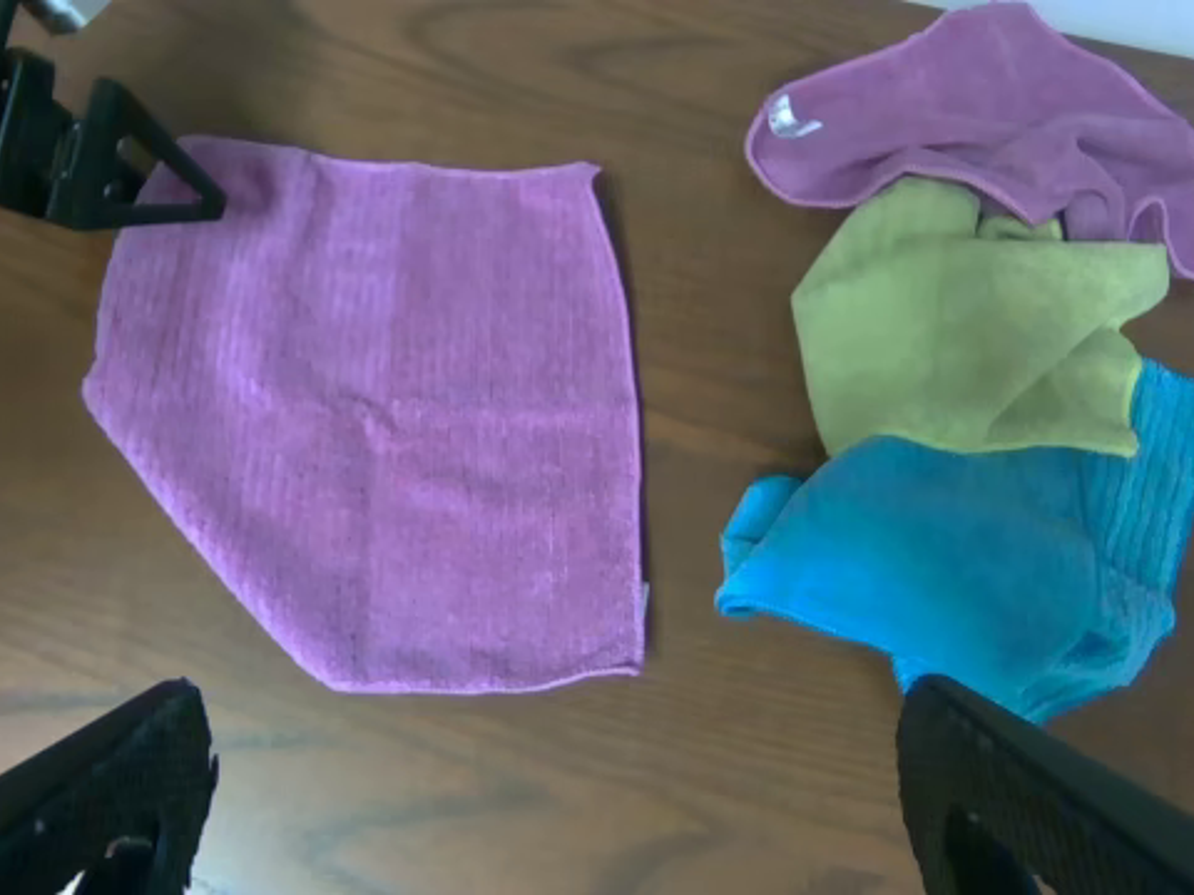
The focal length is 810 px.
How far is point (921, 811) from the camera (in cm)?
8.7
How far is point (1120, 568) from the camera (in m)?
0.41
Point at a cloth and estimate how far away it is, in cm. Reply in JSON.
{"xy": [364, 389], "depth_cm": 43.5}
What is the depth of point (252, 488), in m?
0.41
